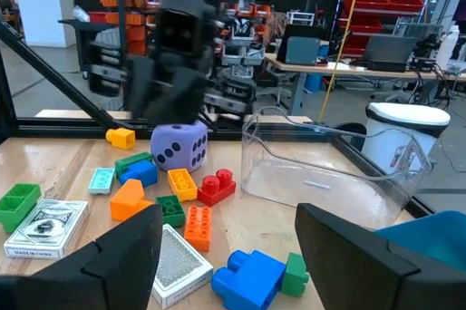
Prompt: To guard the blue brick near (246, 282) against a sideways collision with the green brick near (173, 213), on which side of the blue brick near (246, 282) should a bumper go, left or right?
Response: Left.

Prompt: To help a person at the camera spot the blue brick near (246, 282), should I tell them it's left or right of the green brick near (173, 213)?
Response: Right.

